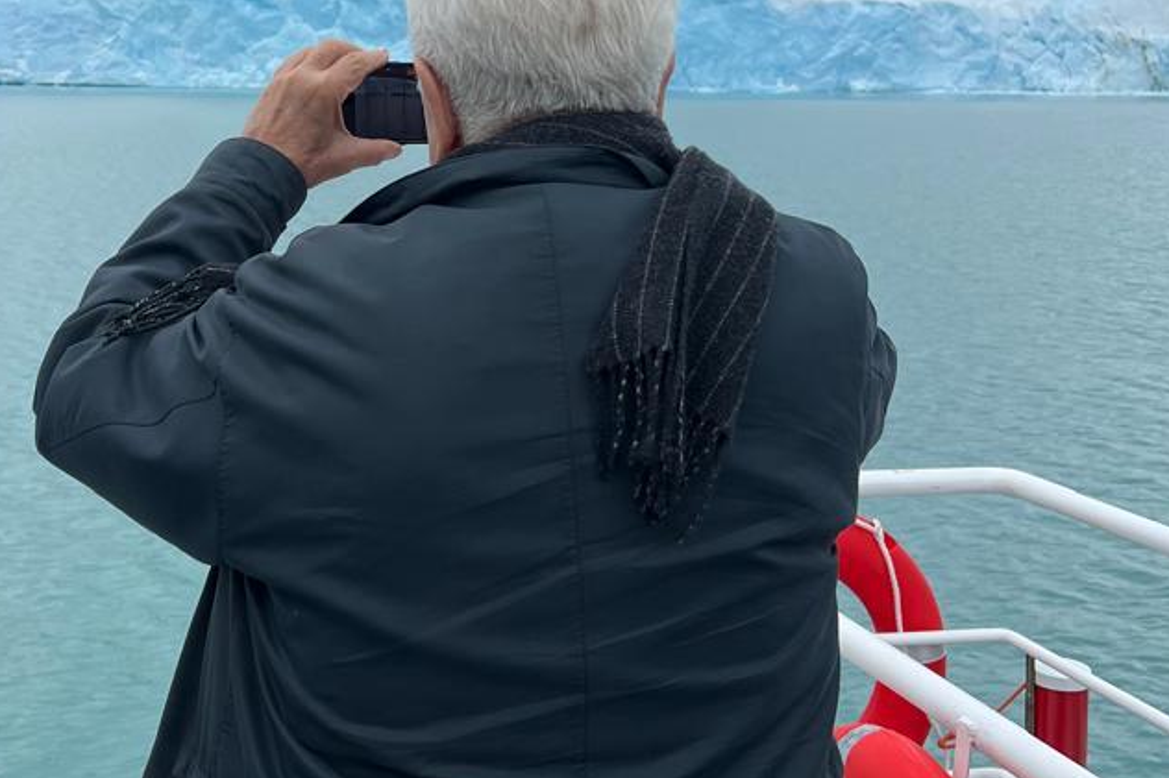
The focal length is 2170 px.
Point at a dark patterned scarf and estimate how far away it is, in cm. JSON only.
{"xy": [674, 309], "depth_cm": 148.9}
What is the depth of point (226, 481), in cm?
151.5
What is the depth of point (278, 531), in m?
1.504
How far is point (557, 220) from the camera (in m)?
1.532
